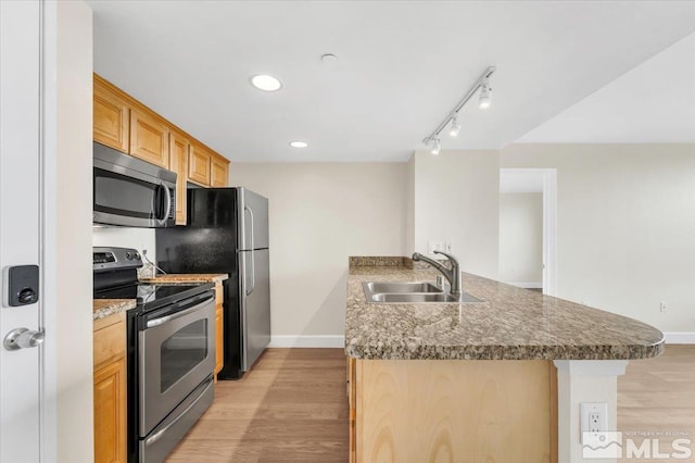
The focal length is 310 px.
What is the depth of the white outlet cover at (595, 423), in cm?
82.6
